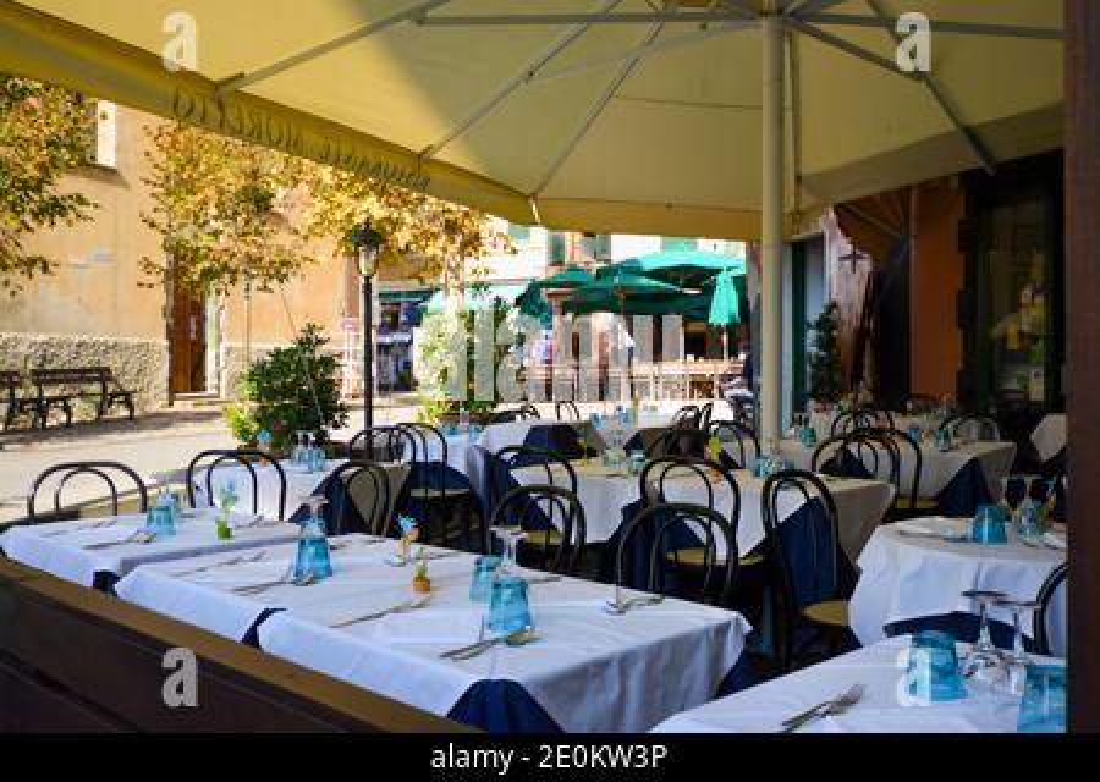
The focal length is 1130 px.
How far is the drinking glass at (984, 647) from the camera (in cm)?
246.9
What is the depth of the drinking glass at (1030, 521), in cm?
421.9
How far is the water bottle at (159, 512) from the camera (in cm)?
440.6
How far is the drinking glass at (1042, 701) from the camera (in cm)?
197.2
